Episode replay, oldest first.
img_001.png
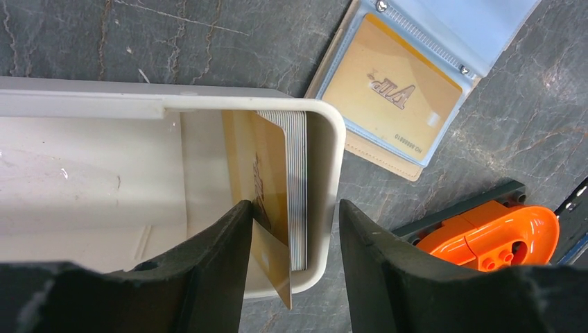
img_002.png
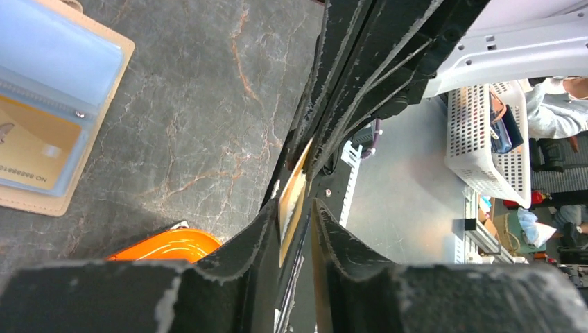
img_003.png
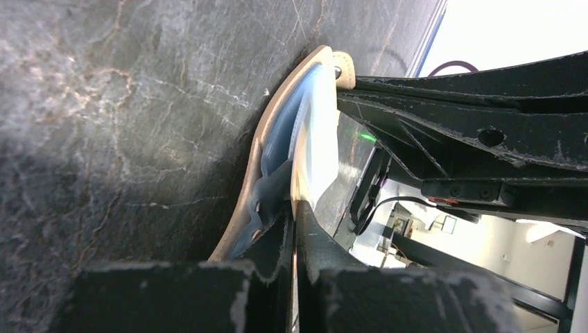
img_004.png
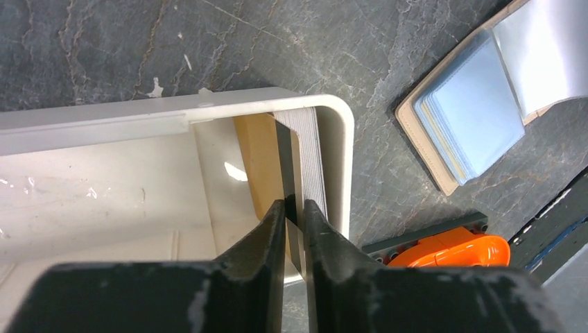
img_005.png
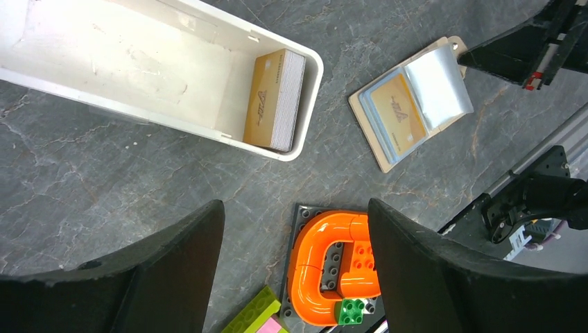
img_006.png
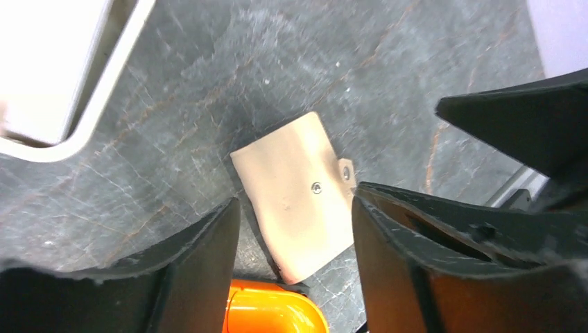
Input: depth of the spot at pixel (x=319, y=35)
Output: 25.5 centimetres
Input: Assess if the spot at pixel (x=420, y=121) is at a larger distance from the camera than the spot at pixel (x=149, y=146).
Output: yes
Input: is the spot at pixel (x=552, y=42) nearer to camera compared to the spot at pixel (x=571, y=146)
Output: no
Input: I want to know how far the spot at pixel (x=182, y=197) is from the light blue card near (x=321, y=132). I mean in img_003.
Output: 8.2 centimetres
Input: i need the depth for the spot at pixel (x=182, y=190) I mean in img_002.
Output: 27.9 centimetres
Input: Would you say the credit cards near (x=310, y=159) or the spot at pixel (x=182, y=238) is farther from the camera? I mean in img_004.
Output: the spot at pixel (x=182, y=238)
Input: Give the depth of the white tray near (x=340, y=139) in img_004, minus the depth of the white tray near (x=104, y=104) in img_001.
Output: 3.8 centimetres
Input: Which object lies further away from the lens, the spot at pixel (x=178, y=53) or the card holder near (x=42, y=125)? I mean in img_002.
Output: the spot at pixel (x=178, y=53)
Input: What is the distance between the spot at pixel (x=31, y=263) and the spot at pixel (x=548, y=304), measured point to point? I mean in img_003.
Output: 398.6 centimetres
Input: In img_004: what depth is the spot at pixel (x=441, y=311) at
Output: 3.0 centimetres
